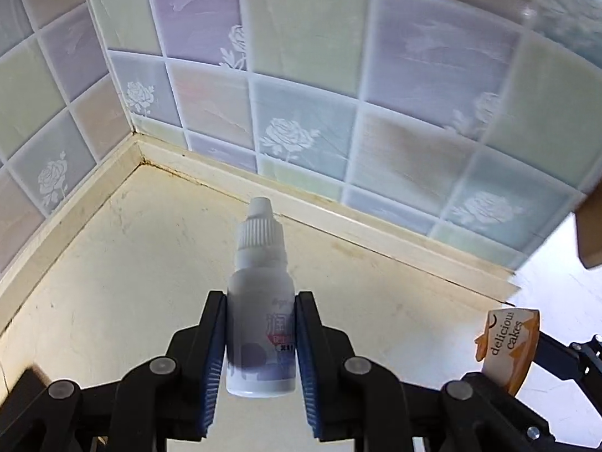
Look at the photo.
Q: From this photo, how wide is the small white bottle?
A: Around 2.4 cm
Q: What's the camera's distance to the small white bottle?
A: Around 10.9 cm
